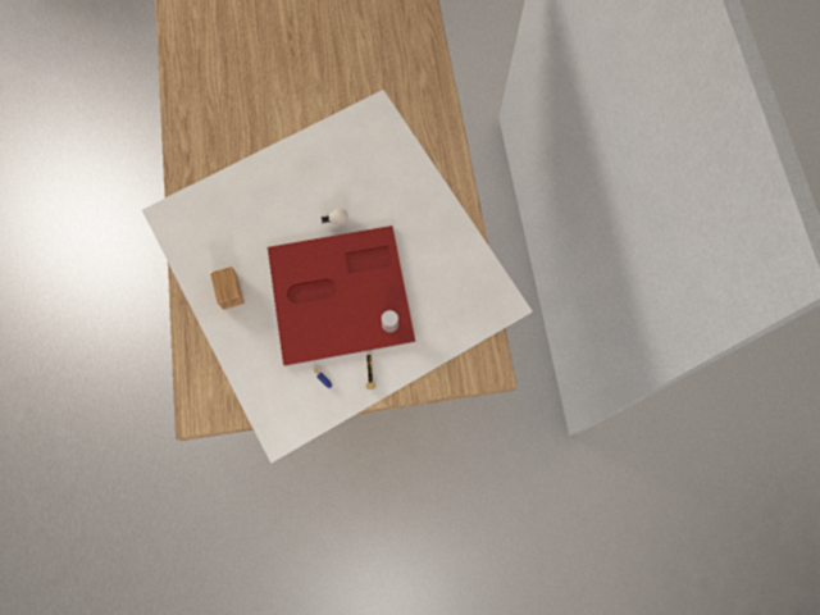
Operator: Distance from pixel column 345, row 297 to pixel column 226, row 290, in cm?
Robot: 18
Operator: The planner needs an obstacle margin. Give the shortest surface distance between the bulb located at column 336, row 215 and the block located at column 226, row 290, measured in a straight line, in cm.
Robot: 15
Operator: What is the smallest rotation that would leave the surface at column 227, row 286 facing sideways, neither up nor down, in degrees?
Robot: 90
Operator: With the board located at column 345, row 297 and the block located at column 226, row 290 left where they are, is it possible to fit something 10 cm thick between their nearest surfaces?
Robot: no
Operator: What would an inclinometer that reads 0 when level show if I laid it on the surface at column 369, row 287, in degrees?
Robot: 0
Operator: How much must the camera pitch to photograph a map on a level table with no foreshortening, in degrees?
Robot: 18
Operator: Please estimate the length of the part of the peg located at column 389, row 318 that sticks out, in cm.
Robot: 3
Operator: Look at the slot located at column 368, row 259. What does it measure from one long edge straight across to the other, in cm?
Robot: 3
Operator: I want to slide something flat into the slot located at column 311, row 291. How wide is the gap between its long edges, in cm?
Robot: 3
